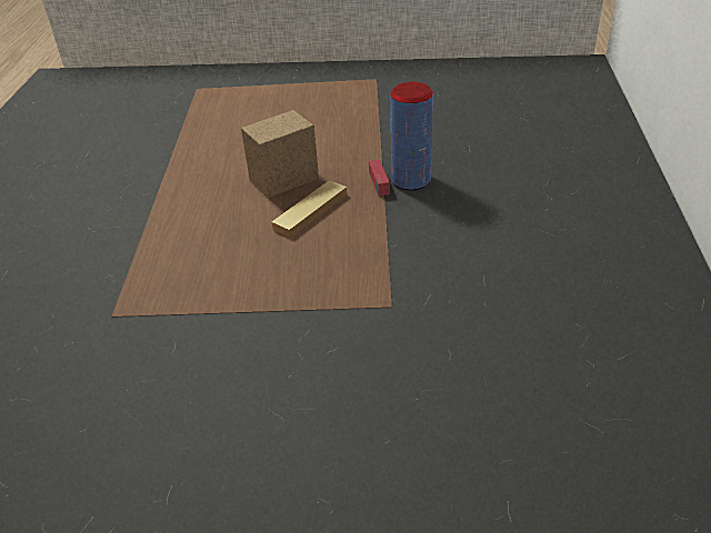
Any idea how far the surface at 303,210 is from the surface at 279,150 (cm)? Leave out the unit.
8.7
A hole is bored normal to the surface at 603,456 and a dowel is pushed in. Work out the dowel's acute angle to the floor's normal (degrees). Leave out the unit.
0
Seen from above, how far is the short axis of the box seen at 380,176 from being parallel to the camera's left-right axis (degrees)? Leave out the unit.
9
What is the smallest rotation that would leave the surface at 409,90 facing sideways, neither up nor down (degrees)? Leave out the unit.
90
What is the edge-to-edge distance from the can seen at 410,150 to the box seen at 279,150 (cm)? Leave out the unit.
10.0
